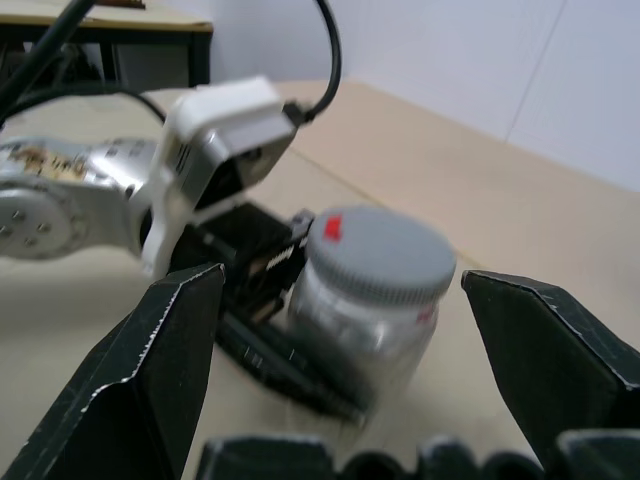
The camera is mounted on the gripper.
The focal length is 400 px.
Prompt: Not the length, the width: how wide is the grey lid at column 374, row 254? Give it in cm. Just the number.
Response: 4.9

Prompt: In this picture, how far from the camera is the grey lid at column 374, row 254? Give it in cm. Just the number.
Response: 13.3

